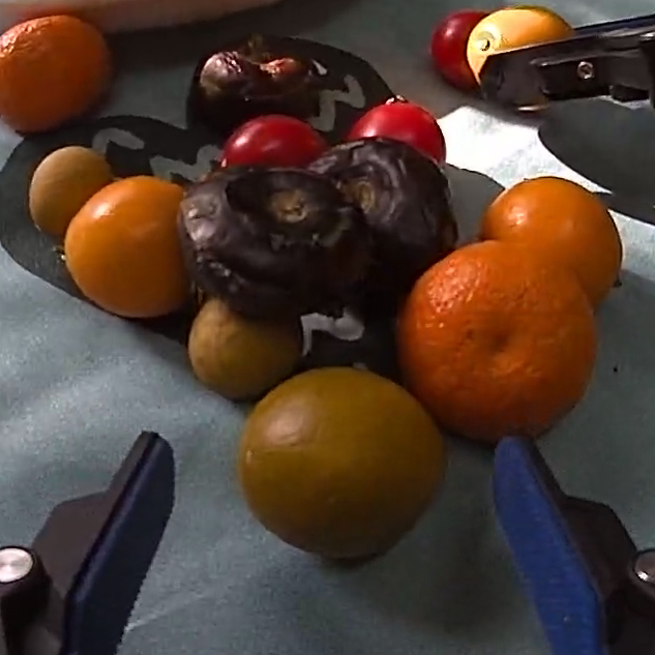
If the orange at (x=496, y=328) stays put and the yellow speckled fruit at (x=340, y=464) is nudged so they touch, which way is the yellow speckled fruit at (x=340, y=464) nudged, left or right, as the camera sees it?
1: right 2: left
Answer:
1
If this photo were rotated 90 degrees clockwise, would the orange at (x=496, y=328) be below or above the yellow speckled fruit at (x=340, y=464)?
1: below 2: above
Answer:
1
